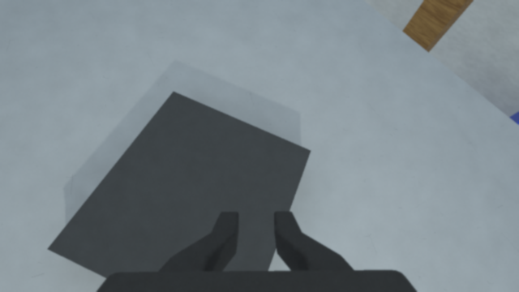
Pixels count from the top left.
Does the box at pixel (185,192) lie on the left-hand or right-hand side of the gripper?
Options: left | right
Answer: left
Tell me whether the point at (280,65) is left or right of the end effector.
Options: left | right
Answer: right
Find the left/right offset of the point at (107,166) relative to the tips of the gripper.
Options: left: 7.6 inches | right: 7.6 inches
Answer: left: 7.6 inches
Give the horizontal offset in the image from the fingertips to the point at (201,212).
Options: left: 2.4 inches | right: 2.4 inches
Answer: left: 2.4 inches
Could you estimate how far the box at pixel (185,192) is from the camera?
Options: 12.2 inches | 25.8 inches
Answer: 12.2 inches
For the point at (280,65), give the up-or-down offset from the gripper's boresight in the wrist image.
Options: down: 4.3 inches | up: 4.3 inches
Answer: up: 4.3 inches
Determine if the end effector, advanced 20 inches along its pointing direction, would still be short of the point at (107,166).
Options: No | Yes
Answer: No
